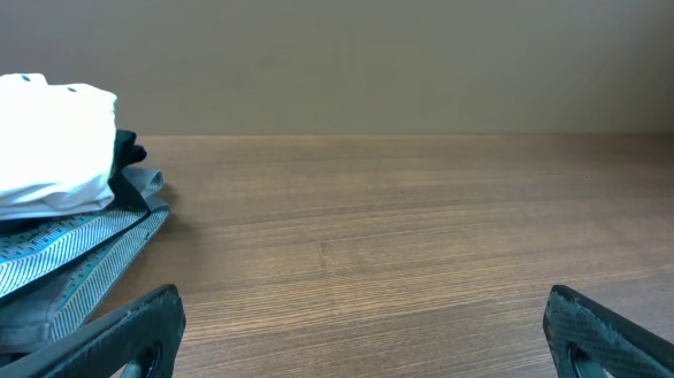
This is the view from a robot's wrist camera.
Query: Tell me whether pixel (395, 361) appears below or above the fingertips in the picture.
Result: below
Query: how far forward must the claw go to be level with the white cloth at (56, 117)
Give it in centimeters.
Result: roughly 18 cm
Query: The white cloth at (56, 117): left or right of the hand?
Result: left
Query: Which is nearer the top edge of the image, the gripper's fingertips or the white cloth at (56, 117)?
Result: the white cloth at (56, 117)
